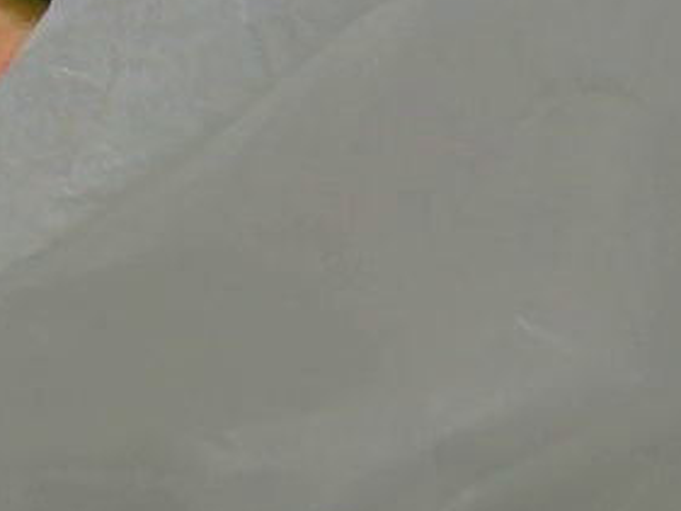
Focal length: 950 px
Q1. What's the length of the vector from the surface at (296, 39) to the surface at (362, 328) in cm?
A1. 6.5 centimeters.

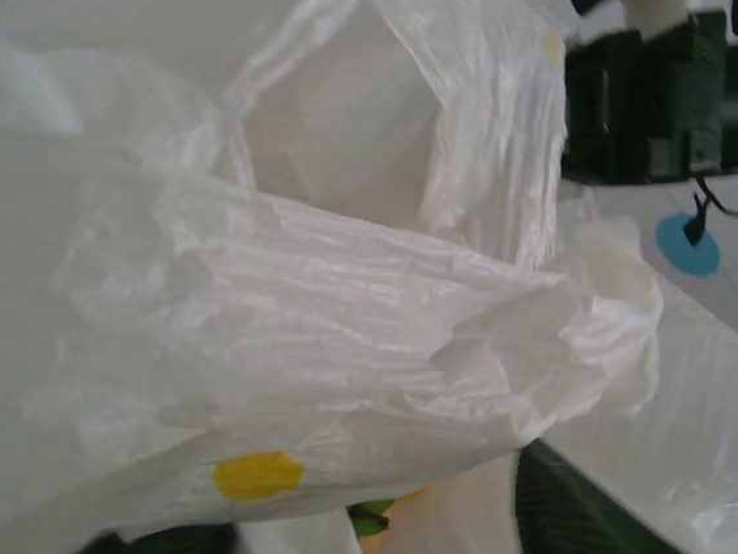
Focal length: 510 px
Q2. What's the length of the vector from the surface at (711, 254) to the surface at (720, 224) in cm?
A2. 3.5 centimeters.

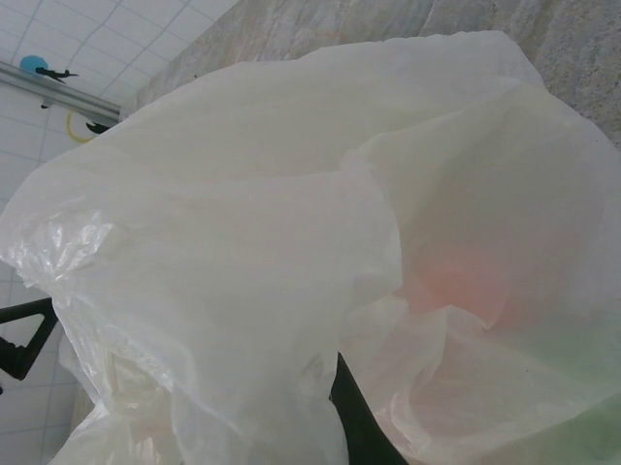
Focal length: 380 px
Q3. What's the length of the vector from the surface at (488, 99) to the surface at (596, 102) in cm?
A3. 5.8 centimeters.

